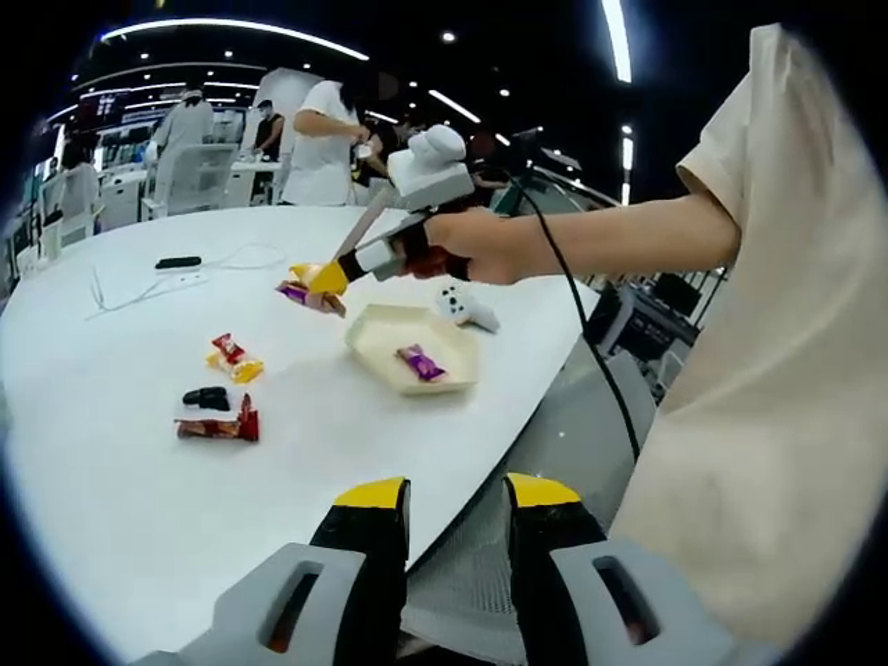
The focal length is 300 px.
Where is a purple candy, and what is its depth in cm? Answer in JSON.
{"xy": [421, 364], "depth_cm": 41.8}
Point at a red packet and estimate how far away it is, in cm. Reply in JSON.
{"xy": [217, 423], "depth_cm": 21.0}
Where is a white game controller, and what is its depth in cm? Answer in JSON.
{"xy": [465, 307], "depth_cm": 59.2}
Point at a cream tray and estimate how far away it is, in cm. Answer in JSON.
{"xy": [378, 335], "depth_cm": 46.3}
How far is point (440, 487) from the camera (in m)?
0.282
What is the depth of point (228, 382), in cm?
27.9
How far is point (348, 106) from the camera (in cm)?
95.9
